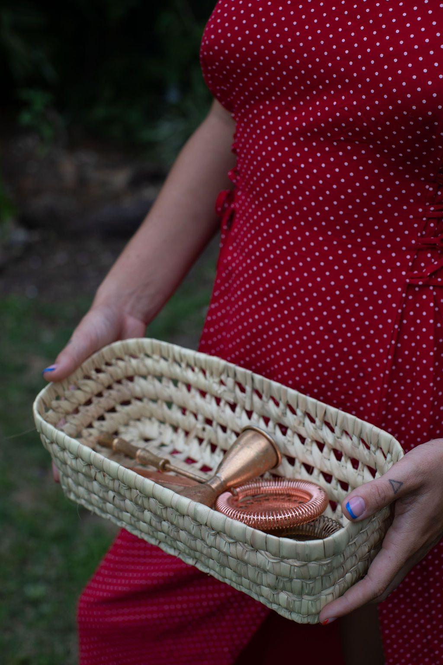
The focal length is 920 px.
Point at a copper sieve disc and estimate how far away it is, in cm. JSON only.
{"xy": [274, 503], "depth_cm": 77.3}
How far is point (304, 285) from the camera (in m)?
0.795
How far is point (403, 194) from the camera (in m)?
0.742
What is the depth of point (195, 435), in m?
0.907
